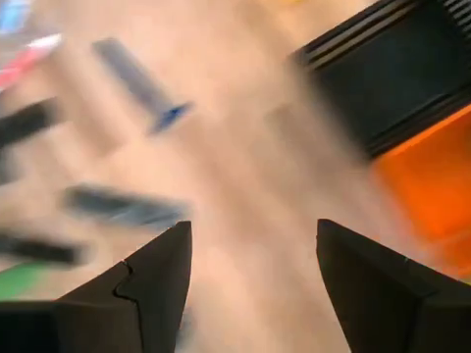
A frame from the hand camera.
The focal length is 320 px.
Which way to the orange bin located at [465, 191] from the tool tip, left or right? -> right
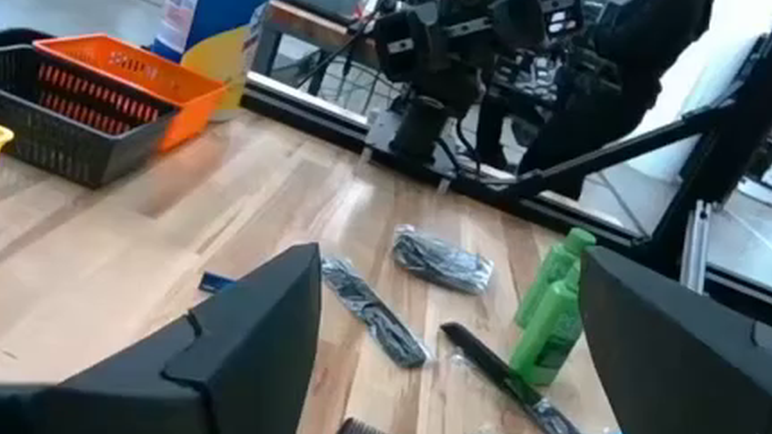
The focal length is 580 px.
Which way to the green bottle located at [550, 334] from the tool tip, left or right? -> right
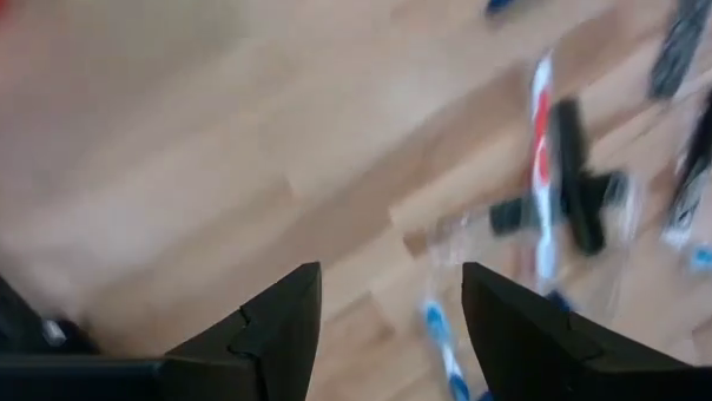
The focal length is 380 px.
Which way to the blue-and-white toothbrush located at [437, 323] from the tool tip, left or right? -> right
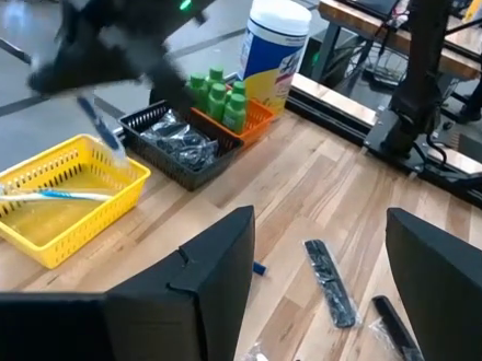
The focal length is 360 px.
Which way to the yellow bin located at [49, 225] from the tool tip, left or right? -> left
